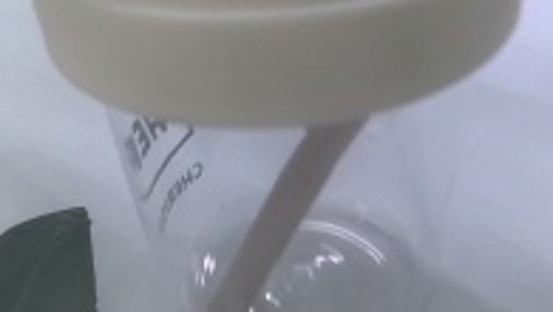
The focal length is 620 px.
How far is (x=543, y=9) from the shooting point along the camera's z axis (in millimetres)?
280

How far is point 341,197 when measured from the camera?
0.20 m

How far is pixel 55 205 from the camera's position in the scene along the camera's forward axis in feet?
0.67

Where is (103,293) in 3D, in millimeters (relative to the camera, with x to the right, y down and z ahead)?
(-49, 39, 174)

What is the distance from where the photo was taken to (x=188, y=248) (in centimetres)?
18.4

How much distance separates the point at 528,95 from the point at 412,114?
1.79 inches

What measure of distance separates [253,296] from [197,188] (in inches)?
1.99

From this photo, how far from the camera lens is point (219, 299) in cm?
16.7

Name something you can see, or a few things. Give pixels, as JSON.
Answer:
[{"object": "clear plastic cup", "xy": [290, 270]}]

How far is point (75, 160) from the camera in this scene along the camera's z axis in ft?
0.73

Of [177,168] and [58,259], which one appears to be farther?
[177,168]

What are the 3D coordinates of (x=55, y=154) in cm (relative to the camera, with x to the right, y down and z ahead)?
(-8.0, 0.0, 22.6)

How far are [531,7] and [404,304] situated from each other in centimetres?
18.1

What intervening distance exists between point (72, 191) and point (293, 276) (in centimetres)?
8.5

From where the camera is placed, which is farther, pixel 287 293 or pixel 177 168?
pixel 177 168

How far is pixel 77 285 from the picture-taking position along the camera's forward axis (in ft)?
0.28

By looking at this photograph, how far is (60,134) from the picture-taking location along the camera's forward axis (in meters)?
0.23
